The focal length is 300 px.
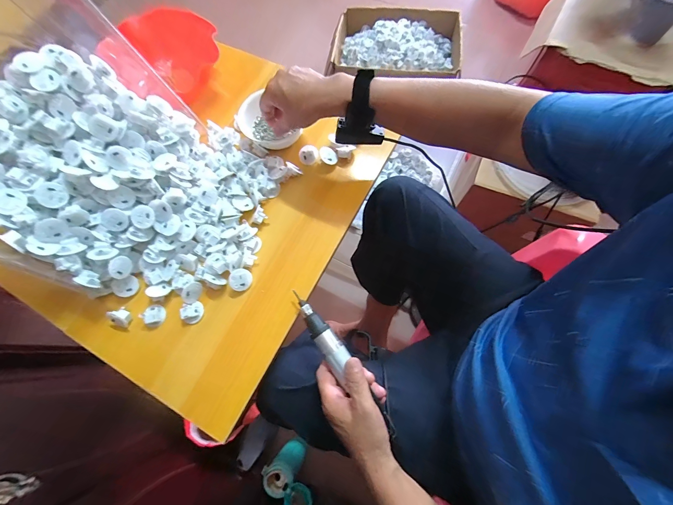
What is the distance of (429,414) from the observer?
1.416ft

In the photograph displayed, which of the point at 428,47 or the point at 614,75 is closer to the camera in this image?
the point at 614,75

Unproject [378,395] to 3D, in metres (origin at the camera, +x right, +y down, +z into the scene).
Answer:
(0.057, 0.195, 0.412)

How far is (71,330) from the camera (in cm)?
44.5

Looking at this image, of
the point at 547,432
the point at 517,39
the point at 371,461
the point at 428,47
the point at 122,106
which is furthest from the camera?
the point at 517,39

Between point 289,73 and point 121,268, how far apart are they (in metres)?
0.364

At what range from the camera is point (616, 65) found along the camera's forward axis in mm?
626

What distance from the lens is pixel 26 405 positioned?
54.7cm

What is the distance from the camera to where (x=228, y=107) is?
59.7 centimetres

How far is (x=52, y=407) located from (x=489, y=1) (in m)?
1.813

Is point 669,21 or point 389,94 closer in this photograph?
point 389,94

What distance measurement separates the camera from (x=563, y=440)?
0.743ft

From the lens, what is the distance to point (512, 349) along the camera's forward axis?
0.345 metres

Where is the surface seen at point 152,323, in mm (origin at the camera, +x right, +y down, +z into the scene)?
(-266, 103, 436)

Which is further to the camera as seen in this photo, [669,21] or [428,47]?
[428,47]

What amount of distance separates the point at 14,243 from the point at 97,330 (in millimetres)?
152

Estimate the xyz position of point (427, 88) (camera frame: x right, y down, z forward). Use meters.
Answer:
(0.109, -0.197, 0.363)

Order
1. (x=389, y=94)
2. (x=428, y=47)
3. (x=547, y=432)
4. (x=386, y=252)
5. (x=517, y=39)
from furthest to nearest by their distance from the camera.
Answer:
1. (x=517, y=39)
2. (x=428, y=47)
3. (x=386, y=252)
4. (x=389, y=94)
5. (x=547, y=432)

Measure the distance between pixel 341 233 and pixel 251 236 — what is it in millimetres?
142

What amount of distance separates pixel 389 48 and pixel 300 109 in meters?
0.835

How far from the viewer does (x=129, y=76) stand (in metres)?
0.444

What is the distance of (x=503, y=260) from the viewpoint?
1.718 feet

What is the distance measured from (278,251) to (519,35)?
140.6cm
